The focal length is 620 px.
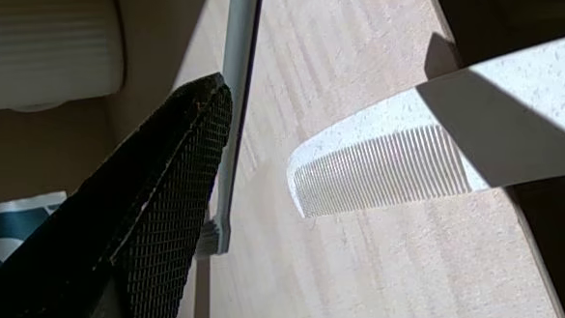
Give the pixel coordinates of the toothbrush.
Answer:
(240,56)

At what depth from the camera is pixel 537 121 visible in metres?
0.12

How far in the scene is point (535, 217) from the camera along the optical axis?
0.14 m

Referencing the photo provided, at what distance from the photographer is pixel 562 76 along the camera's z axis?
10.8 cm

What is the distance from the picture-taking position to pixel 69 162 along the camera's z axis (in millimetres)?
604

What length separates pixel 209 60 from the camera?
12.40 inches

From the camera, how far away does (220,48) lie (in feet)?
0.98

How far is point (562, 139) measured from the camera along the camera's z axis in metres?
0.11

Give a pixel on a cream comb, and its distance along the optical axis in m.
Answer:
(528, 115), 0.116 m
